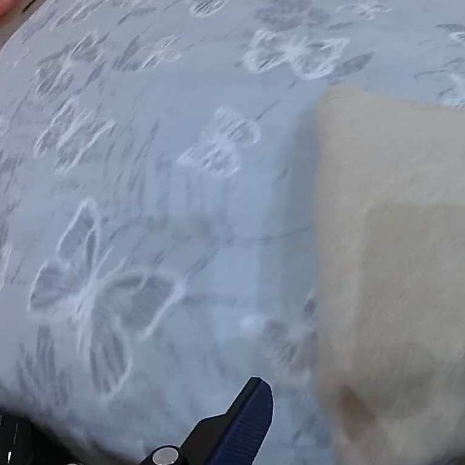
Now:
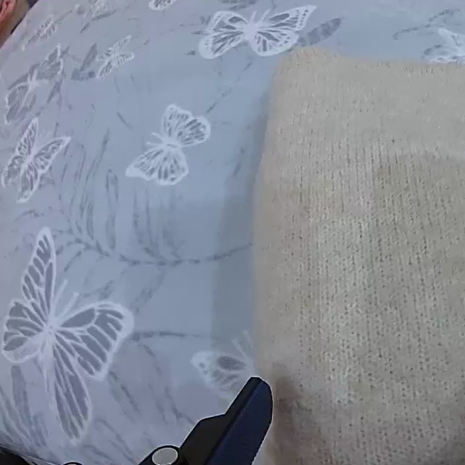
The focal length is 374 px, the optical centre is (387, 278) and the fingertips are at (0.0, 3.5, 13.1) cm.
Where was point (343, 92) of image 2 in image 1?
[373, 126]
